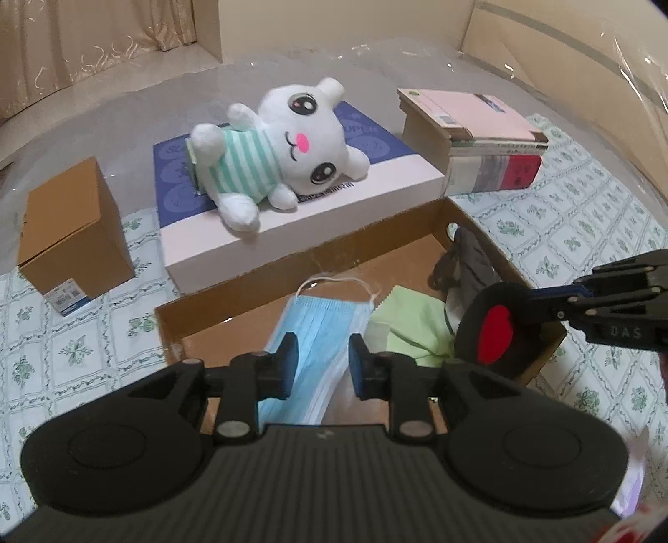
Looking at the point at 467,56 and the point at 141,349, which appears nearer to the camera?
the point at 141,349

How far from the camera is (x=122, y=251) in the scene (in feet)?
1.05

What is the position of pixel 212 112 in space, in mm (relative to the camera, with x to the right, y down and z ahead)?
(-245, -332, 592)

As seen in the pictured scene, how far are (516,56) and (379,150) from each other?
50.90 inches

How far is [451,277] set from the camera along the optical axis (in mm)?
318

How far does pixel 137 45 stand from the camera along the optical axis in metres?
1.11

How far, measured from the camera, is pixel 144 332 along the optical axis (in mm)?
287

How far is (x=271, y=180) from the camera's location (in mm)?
294

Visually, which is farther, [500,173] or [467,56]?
[467,56]

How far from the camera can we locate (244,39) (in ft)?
2.78

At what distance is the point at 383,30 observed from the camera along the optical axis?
102.7 cm

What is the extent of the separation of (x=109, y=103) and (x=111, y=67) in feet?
2.68

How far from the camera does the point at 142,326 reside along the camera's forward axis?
0.954ft

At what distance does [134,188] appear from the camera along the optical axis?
43.1 centimetres

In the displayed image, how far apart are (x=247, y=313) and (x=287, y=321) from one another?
45 mm

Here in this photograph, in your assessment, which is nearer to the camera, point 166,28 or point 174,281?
point 174,281

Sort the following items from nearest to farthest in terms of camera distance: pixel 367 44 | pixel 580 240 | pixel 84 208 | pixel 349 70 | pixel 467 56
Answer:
1. pixel 84 208
2. pixel 580 240
3. pixel 349 70
4. pixel 367 44
5. pixel 467 56

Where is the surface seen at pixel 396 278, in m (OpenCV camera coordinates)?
(0.080, 0.017, 0.344)

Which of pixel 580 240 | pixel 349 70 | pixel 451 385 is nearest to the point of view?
pixel 451 385

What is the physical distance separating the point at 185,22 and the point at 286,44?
28.60 inches

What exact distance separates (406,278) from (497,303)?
13.9 centimetres

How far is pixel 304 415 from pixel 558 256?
0.43 metres

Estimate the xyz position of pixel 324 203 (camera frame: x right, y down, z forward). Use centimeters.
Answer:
(-0.1, -6.6, 33.6)
